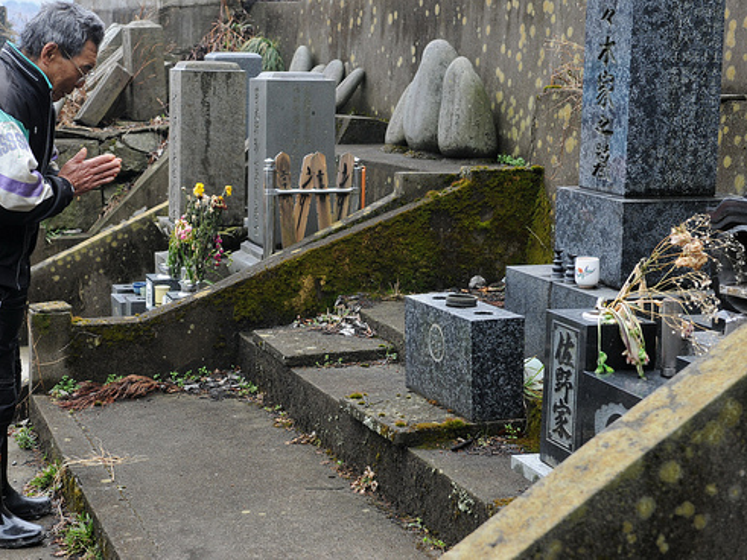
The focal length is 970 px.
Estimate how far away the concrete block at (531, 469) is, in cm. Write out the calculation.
Endpoints: (510, 467), (552, 467)
True span ≈ 15.8 cm
Span in pixels = 552 - 510 = 42 px
Distance = focal length · true span / span in pixels = 970 · 15.8 / 42 = 364.9 cm
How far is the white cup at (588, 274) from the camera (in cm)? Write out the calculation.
Endpoints: (587, 256), (587, 288)
True span ≈ 15.1 cm
Span in pixels = 288 - 256 = 32 px
Distance = focal length · true span / span in pixels = 970 · 15.1 / 32 = 457.7 cm
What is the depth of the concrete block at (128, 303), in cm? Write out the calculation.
Endpoints: (110, 305), (145, 304)
True span ≈ 26.6 cm
Span in pixels = √((145 - 110)² + (305 - 304)²) = 35 px
Distance = focal length · true span / span in pixels = 970 · 26.6 / 35 = 737.2 cm
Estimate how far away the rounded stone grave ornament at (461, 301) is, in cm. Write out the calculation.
Endpoints: (445, 300), (477, 300)
True span ≈ 14.3 cm
Span in pixels = 477 - 445 = 32 px
Distance = focal length · true span / span in pixels = 970 · 14.3 / 32 = 433.5 cm
